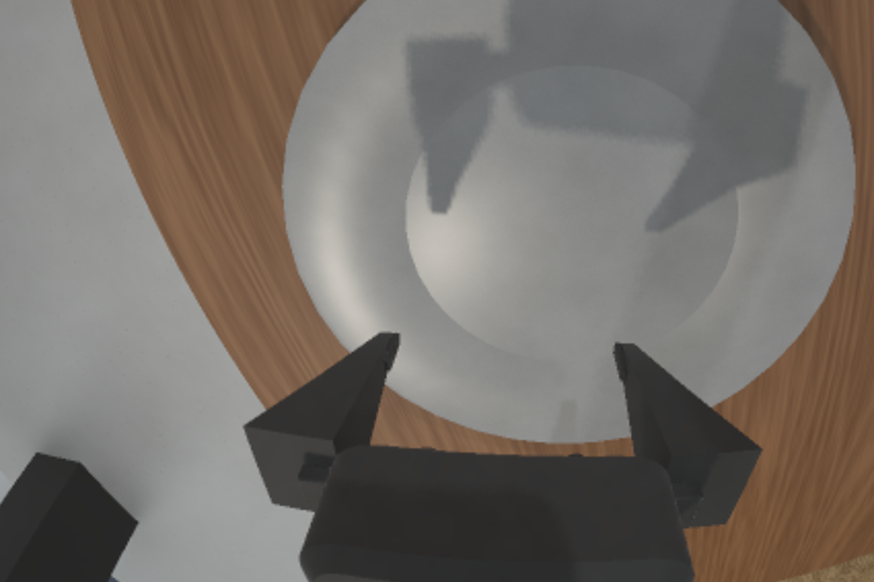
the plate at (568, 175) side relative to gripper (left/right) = right
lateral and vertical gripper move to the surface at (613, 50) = 0.039 m to the right, then 0.105 m up
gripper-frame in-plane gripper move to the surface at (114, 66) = 0.197 m to the left, then 0.112 m up
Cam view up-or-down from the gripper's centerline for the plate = up
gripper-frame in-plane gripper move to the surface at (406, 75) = 0.038 m to the left, then 0.095 m up
